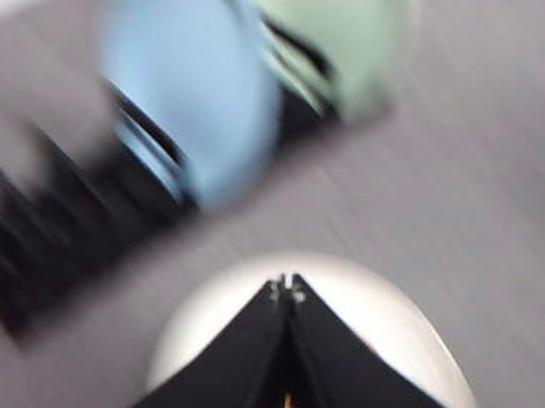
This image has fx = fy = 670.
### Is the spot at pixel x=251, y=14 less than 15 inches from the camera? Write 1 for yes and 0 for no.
0

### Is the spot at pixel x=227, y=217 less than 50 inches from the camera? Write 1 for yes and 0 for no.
1

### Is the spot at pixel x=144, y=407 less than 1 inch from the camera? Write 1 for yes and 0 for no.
0

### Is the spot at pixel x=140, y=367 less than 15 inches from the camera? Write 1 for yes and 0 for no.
0

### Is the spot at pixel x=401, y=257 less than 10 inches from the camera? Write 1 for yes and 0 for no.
0

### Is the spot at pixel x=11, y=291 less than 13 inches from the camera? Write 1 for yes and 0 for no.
0

